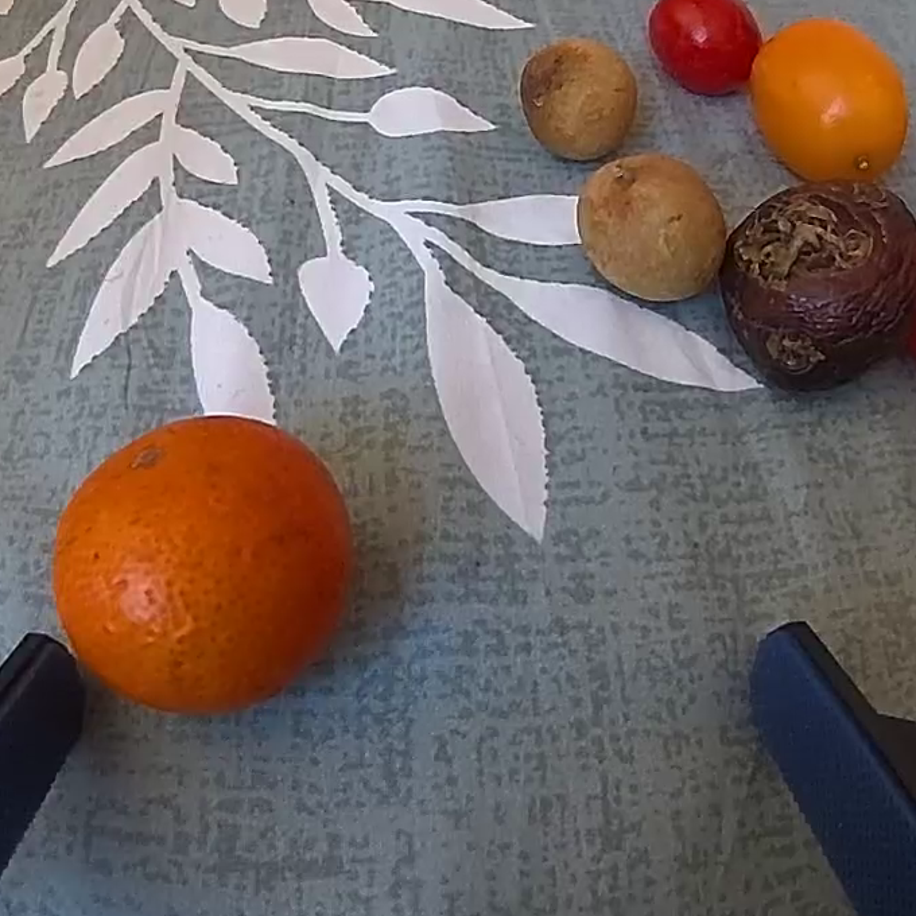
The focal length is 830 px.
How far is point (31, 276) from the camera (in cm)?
15.7
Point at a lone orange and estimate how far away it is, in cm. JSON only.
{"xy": [202, 566], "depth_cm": 8.7}
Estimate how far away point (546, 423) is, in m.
0.135
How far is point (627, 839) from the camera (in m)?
0.095
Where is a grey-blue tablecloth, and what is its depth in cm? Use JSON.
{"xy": [290, 862], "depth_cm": 9.5}
